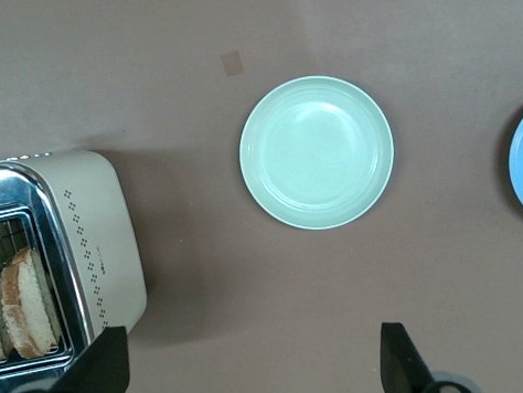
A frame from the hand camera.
Operator: Give me the depth of the bread slice seen at (33, 328). [meters] No need to be exact.
Robot: Looking through the camera, the bread slice seen at (33, 328) is about 0.39 meters away.
Operator: Looking at the picture, what's the actual width of the bread slice seen at (33, 328), in meters? No need to be exact.
Robot: Side to side, the width of the bread slice seen at (33, 328) is about 0.04 meters.
Operator: Quick check: width of the mint-green plate seen at (316, 156), in meters? No need to be exact.
Robot: The mint-green plate seen at (316, 156) is approximately 0.20 meters in width.
